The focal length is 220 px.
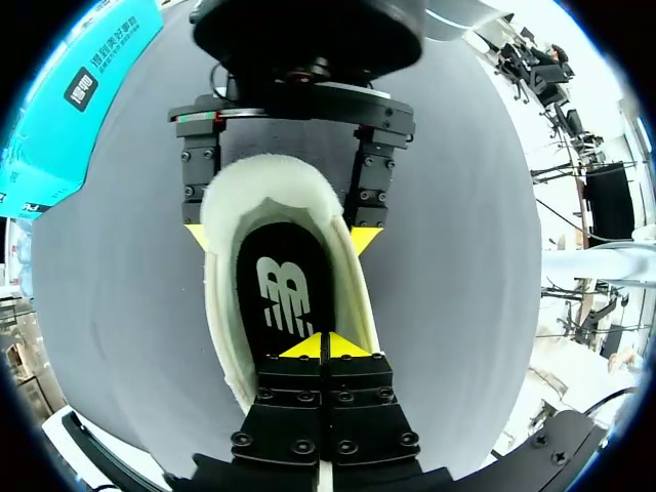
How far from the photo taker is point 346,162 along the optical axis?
0.18 meters

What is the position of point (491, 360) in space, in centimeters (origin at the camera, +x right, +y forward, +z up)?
(22.7, 20.4, -15.0)

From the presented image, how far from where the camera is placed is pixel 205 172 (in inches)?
3.95

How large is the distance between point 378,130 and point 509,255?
251mm

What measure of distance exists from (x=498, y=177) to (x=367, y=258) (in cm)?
22.7

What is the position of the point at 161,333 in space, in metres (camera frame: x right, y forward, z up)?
(-0.156, 0.150, -0.078)

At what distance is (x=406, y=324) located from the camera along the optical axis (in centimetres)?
18.3

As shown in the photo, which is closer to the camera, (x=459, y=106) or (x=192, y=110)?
(x=192, y=110)

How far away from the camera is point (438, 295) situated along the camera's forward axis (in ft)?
0.62

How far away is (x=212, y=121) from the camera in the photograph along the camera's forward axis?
0.09 m

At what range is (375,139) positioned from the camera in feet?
0.33

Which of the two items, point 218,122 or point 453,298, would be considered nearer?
point 218,122

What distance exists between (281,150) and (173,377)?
24.5 cm

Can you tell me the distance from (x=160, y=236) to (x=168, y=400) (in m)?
0.18

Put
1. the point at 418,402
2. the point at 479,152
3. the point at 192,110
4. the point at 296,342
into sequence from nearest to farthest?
the point at 192,110
the point at 296,342
the point at 418,402
the point at 479,152

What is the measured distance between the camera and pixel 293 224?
5.14 inches

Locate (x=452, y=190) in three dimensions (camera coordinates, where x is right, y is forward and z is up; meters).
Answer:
(0.134, 0.196, 0.065)

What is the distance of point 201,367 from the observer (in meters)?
0.15

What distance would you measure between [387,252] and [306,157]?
0.11 metres

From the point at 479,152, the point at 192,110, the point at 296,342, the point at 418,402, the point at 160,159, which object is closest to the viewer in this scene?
the point at 192,110

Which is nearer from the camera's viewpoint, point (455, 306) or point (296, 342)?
point (296, 342)

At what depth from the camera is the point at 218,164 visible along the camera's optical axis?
0.347ft
